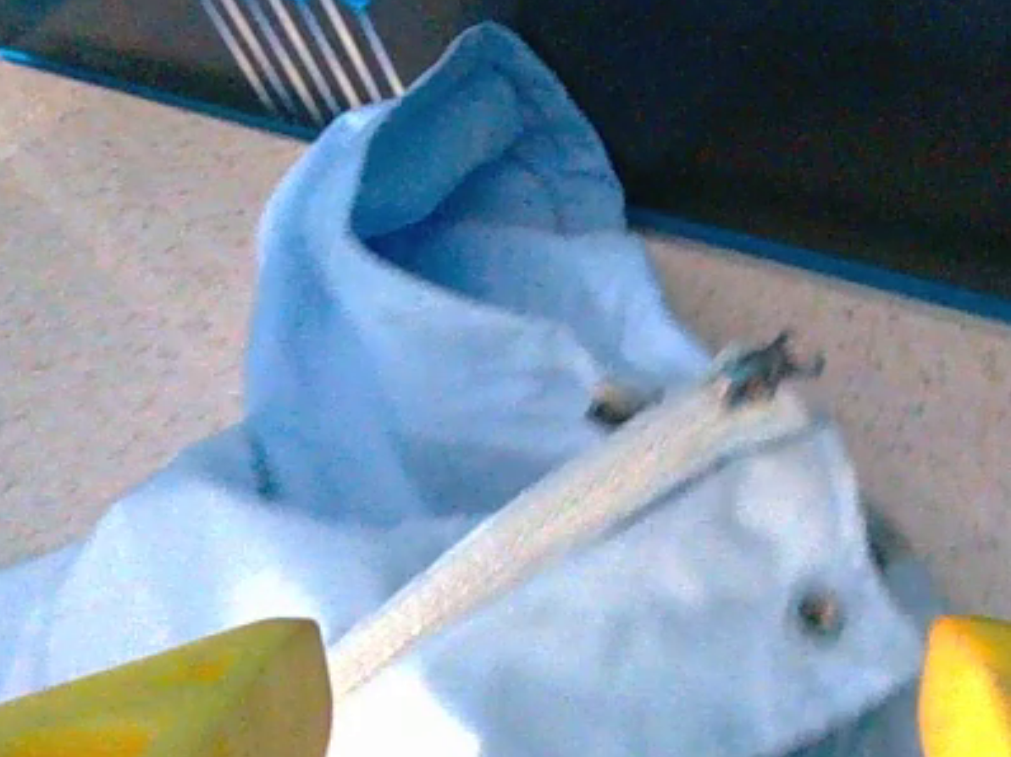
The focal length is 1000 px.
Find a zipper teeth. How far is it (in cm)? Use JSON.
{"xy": [674, 440], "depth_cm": 18.9}
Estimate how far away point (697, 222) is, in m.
0.42
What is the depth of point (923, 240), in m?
0.36
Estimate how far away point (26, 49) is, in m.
0.66
